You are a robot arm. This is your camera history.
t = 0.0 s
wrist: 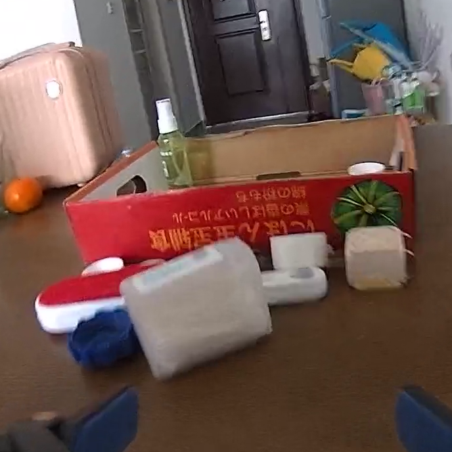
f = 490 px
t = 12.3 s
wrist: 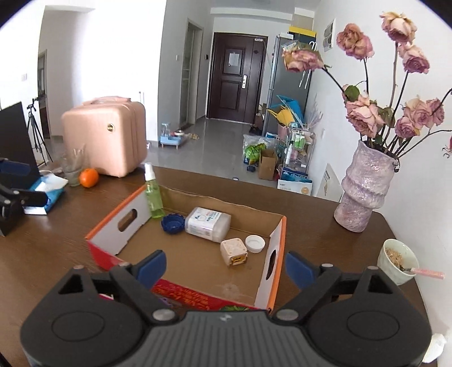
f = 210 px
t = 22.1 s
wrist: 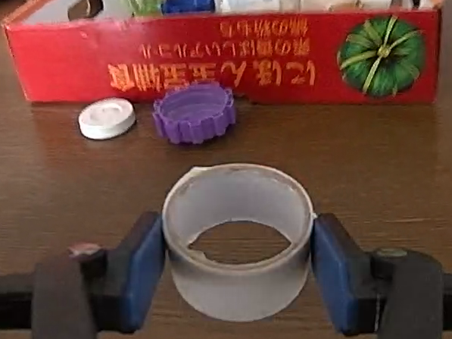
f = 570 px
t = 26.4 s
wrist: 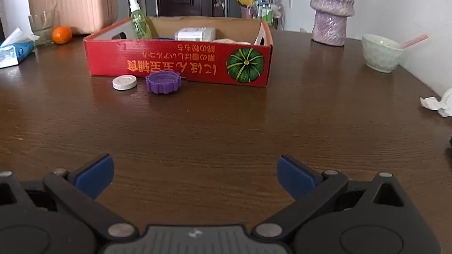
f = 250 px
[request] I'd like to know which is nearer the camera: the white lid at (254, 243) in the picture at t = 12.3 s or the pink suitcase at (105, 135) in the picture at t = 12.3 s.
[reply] The white lid, by the look of it.
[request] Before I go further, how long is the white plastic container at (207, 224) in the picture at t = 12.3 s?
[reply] 3.7 inches, roughly.
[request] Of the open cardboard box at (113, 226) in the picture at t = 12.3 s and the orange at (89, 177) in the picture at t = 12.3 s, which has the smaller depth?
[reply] The nearer one is the open cardboard box.
